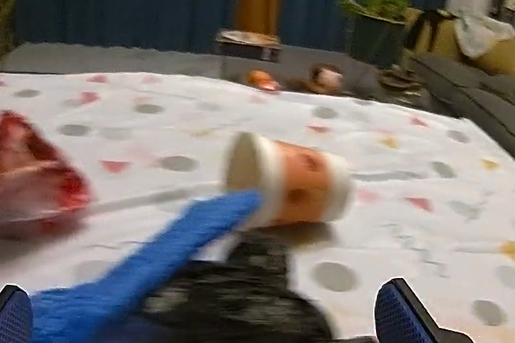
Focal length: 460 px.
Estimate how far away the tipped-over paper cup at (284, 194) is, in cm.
31.8
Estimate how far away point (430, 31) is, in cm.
245.3
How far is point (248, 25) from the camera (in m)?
3.16
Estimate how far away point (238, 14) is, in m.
3.14
